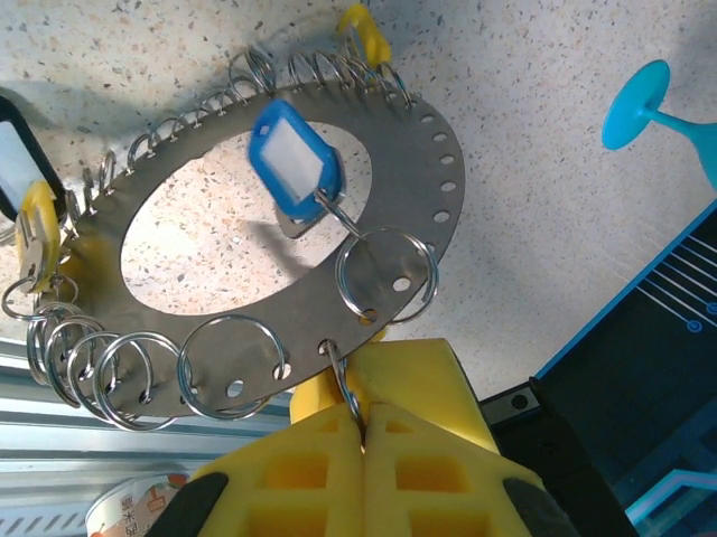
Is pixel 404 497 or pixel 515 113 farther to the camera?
pixel 515 113

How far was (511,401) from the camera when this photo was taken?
166mm

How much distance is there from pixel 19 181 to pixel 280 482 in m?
0.15

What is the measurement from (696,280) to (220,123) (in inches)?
29.32

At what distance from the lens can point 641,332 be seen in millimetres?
674

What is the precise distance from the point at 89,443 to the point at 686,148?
611 millimetres

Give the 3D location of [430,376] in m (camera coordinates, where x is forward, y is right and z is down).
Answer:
(0.106, 0.018, 0.026)

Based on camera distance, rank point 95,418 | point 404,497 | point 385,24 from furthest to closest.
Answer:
point 95,418 > point 385,24 > point 404,497

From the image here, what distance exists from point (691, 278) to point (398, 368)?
750 mm

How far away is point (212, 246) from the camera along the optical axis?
0.23 m

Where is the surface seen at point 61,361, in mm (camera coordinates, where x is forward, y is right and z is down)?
(121, -83, 26)

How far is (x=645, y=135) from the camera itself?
40.5 cm

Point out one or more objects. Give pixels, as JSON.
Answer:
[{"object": "keyring", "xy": [417, 180]}, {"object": "blue-tagged key", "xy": [294, 167]}]

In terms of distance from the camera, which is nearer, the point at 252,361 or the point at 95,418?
the point at 252,361

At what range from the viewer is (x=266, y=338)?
0.10 m

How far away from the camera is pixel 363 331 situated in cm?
9.6

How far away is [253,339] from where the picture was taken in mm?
101

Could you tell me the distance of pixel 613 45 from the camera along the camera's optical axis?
0.30m
